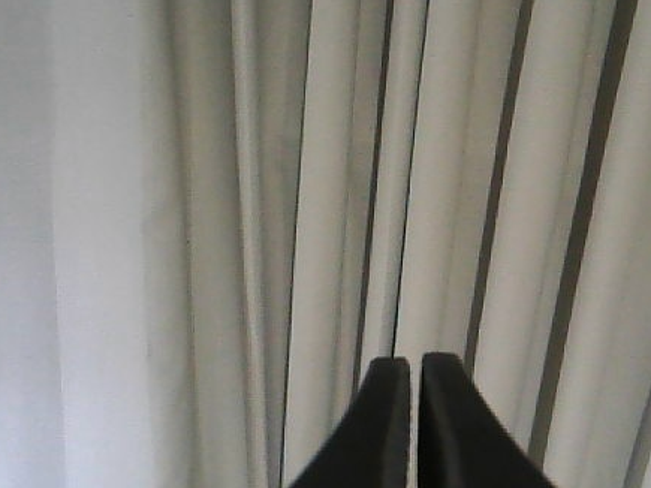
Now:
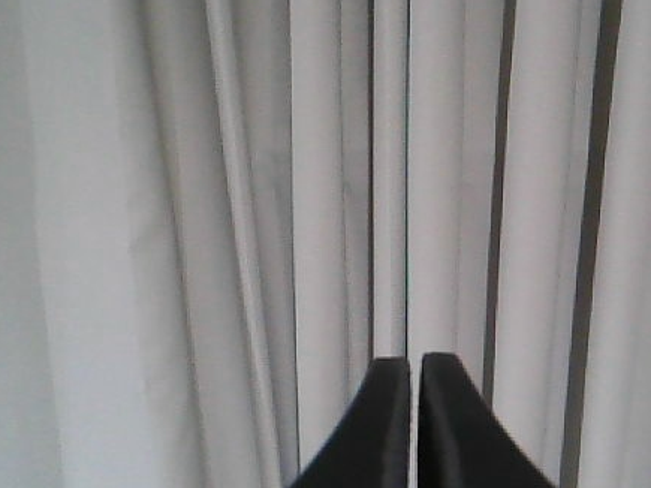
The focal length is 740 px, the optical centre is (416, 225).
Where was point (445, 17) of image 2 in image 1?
[459, 28]
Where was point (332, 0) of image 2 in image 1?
[353, 3]
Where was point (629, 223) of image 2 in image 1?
[616, 236]
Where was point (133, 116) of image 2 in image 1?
[154, 101]
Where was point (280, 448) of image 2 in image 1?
[270, 416]
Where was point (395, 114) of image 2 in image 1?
[404, 116]
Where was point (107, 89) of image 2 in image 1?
[130, 73]
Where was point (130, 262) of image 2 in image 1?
[143, 239]
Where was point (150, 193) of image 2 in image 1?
[165, 175]
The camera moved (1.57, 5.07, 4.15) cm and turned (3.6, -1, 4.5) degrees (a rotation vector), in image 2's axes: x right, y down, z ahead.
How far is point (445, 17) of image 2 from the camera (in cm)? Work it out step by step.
In image 1: (459, 28)
Lens distortion: small
With the camera's turn undone = (459, 28) rotated by (-3.6, 1, -4.5) degrees = (458, 74)
Disparity in y = 74 − 17 = 57 px
Pixels from centre = 74 − 225 = -151 px
Depth = (focal length × move down − pixels from centre × move ahead) / disparity = (740 × 5.07 − (-151) × 4.15) / 57 = (3751.8 − (-626.65)) / 57 = 4378.45 / 57 = 76.8 cm
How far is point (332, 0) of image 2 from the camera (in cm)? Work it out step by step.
In image 1: (353, 3)
Lens distortion: small
With the camera's turn undone = (353, 3) rotated by (-3.6, 1, -4.5) degrees = (352, 58)
Disparity in y = 58 − 0 = 58 px
Pixels from centre = 58 − 225 = -167 px
Depth = (focal length × move down − pixels from centre × move ahead) / disparity = (740 × 5.07 − (-167) × 4.15) / 58 = (3751.8 − (-693.05)) / 58 = 4444.85 / 58 = 76.6 cm
